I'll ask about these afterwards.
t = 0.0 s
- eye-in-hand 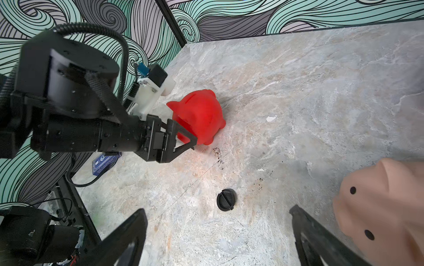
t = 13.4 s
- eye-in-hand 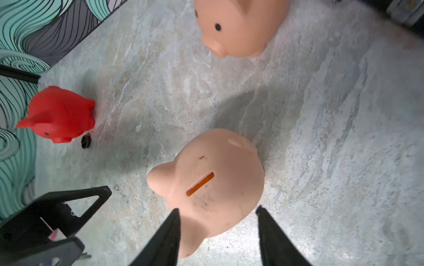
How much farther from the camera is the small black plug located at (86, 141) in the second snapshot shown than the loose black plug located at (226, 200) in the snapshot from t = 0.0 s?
0.111 m
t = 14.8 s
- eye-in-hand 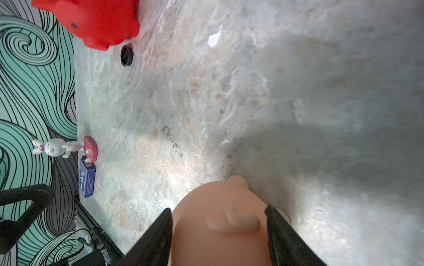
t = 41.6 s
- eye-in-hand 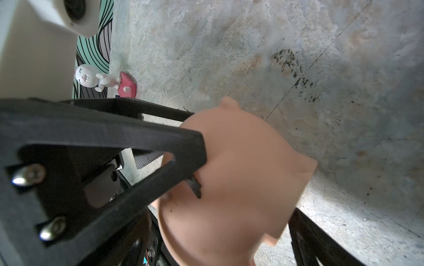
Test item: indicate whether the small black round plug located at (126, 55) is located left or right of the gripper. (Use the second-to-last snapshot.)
left
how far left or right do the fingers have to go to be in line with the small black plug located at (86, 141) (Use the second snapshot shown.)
0.339 m to the left
